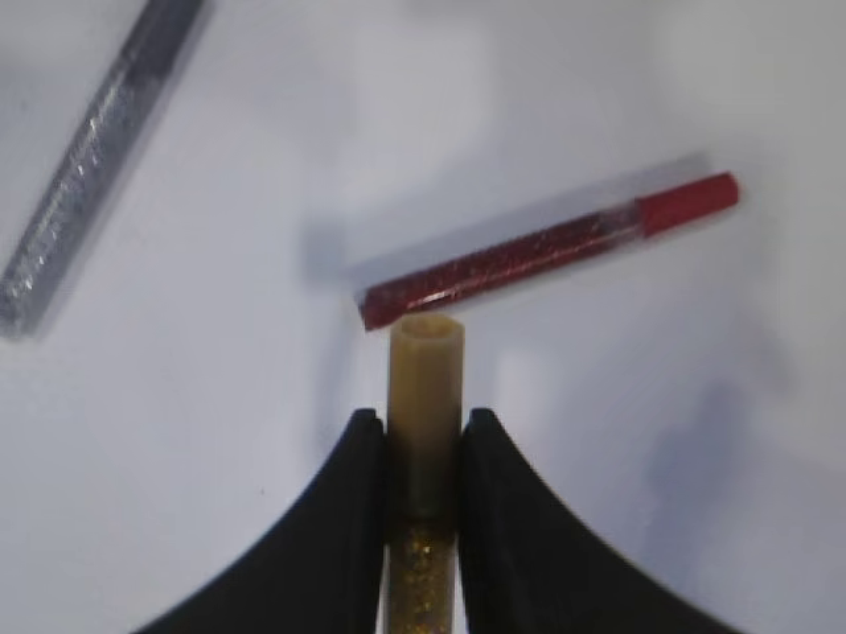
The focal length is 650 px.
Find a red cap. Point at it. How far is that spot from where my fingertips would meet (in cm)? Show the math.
Where the fingertips would meet: pixel (419, 428), depth ≈ 12.1 cm
Red cap: pixel (668, 210), depth ≈ 21.4 cm
Ahead = object depth - fingertip depth = 21.4 - 12.1 = 9.3 cm
Right of the fingertips ≈ 8.1 cm
Down from the fingertips ≈ -5.2 cm
Total distance = √(ahead² + right² + down²) = √(9.3² + 8.1² + (-5.2)²) = 13.4 cm
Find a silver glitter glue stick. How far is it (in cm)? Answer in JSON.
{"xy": [122, 105], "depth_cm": 21.2}
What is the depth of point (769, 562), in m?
0.227
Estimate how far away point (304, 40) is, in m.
0.222
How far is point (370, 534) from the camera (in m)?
0.089
